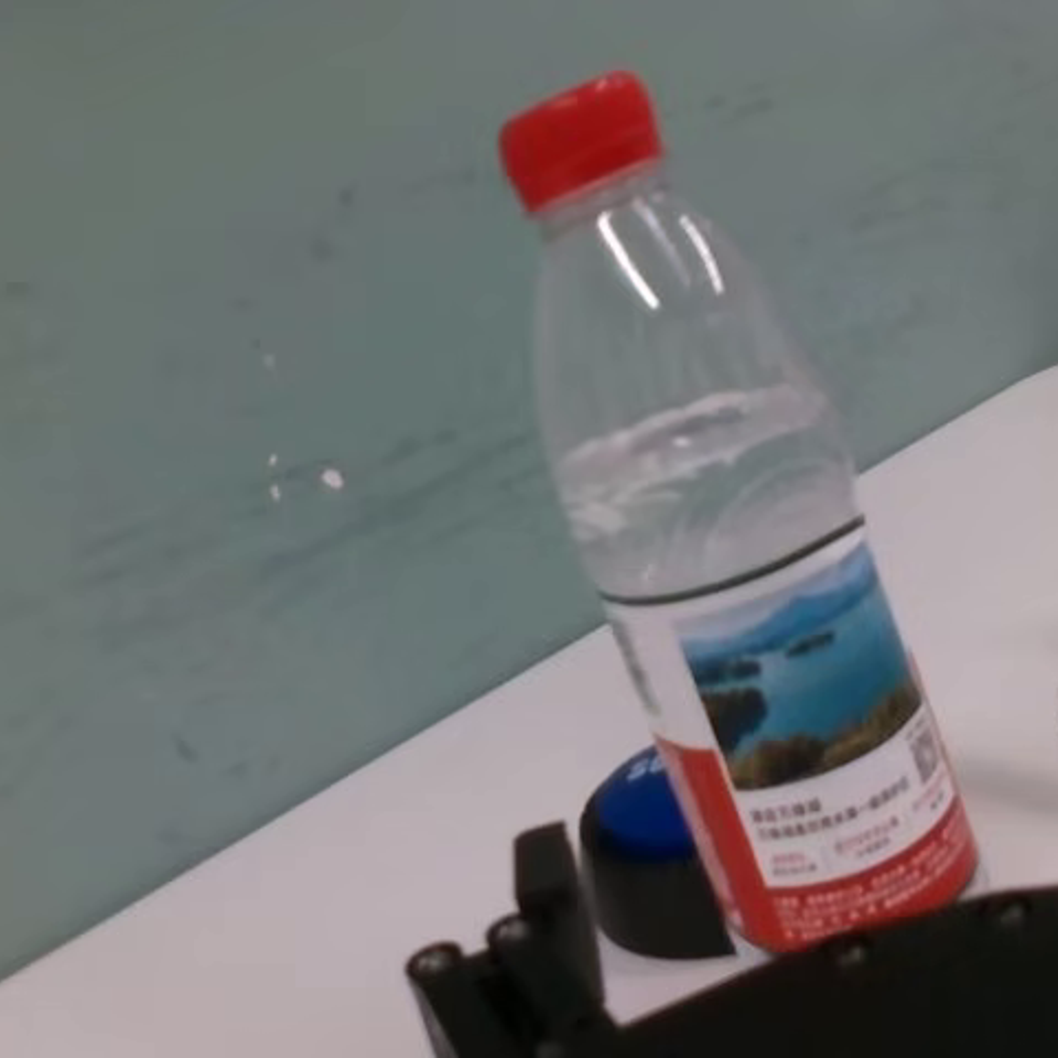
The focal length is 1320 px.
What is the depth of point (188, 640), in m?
0.549
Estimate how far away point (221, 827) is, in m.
0.562
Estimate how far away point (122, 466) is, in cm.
53.1
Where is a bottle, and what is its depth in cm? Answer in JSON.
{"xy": [691, 430], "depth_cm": 26.9}
